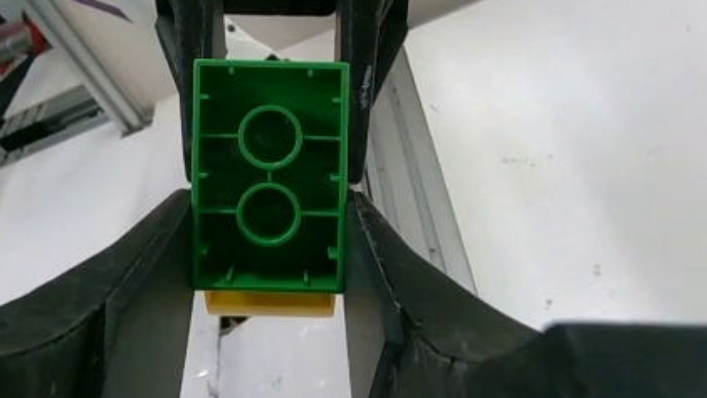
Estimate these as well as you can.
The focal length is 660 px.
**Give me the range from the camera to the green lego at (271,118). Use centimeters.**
The camera is 13.7 cm from the green lego at (271,118).

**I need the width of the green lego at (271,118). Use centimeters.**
Just about 3.1 cm.

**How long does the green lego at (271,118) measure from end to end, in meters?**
I'd say 0.047 m.

